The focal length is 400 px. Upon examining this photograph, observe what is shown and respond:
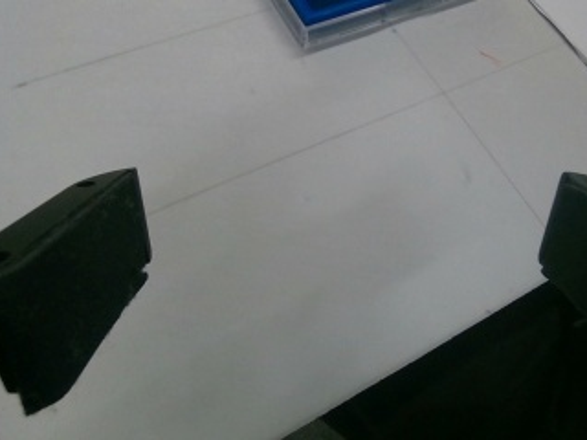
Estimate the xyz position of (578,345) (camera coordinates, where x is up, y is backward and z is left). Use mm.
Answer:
(-54, -162, -122)

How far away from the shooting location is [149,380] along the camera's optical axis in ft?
0.50

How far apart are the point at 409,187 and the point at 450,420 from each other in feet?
0.33

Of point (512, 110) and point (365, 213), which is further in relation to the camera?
point (512, 110)

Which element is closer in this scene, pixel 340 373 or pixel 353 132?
pixel 340 373

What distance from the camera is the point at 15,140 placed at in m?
0.19

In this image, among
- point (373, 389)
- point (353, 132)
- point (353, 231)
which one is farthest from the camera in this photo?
point (353, 132)

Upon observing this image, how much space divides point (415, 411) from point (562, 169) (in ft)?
0.47

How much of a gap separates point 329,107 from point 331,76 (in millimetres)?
21

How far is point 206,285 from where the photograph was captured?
166 mm

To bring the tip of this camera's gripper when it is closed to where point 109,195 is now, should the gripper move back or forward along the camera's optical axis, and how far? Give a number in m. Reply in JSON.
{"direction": "back", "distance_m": 0.029}

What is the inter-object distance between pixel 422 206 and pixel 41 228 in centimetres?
15.7

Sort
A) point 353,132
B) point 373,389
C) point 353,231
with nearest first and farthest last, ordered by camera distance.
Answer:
point 373,389
point 353,231
point 353,132

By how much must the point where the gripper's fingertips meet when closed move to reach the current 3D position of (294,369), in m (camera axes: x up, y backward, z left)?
(-0.063, -0.047, 0.011)

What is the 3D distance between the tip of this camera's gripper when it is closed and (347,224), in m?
0.07

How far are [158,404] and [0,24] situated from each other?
0.685 feet

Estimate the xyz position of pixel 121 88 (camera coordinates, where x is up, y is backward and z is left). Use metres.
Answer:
(0.066, -0.203, 0.085)

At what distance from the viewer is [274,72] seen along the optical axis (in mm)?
212

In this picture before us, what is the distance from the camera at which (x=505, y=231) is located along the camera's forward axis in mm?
181

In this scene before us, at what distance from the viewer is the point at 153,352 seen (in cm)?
15.5

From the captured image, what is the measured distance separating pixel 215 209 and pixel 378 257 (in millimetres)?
76

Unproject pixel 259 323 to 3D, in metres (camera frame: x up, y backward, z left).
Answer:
(-0.042, -0.161, 0.013)

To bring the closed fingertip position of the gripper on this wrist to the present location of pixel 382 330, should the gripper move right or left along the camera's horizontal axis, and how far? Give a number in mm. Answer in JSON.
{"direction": "right", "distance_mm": 25}

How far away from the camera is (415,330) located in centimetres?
16.2

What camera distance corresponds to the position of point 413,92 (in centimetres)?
21.1

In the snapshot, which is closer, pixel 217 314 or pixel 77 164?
pixel 217 314

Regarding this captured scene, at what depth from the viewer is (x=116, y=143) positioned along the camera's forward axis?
19.1cm
